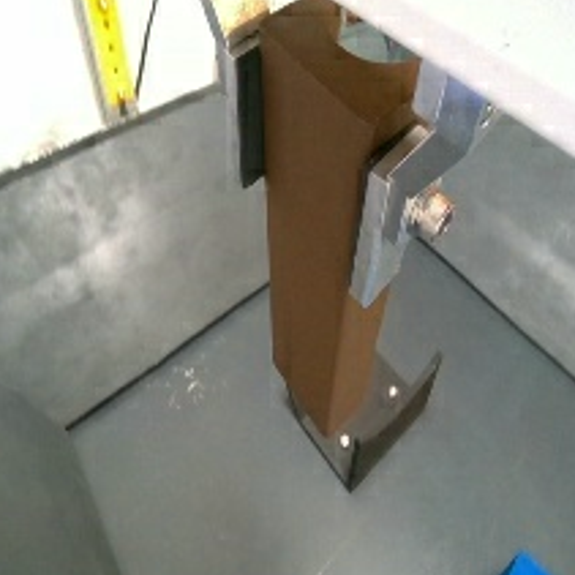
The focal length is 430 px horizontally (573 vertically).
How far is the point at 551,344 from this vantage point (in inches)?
20.41

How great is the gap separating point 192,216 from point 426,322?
0.314m

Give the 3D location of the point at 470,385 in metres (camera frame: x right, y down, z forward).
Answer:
(0.214, 0.086, 0.498)

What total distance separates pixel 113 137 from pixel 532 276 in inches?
20.88

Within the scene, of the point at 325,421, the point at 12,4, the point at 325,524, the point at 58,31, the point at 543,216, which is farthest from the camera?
the point at 543,216

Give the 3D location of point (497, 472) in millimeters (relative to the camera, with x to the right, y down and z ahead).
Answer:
(218, 145, 439)

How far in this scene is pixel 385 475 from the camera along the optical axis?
0.435 m

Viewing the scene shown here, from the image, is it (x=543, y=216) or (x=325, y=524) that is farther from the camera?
(x=543, y=216)

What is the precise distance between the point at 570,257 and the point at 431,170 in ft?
1.711

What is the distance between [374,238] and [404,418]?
0.343 m

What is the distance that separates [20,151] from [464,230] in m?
0.574

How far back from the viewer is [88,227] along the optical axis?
1.551 feet

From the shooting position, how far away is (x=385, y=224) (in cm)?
11.6

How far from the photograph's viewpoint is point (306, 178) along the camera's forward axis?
14.4 centimetres

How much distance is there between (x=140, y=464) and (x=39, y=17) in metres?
0.385

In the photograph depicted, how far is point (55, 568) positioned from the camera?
1.086 ft

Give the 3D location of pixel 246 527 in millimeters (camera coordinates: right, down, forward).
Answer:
(-39, 172, 403)

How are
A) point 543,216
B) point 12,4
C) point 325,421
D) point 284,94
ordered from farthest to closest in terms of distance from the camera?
1. point 543,216
2. point 12,4
3. point 325,421
4. point 284,94

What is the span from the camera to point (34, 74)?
488 millimetres

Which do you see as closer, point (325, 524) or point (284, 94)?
point (284, 94)

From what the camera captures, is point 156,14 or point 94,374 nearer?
point 94,374

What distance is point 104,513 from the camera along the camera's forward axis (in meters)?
0.405

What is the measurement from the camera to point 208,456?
44.1 cm
